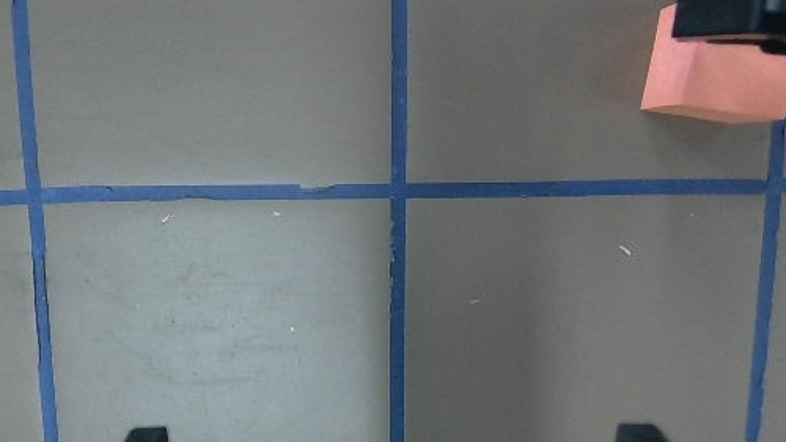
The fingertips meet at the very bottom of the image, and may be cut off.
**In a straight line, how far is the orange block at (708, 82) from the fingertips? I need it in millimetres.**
341 millimetres.

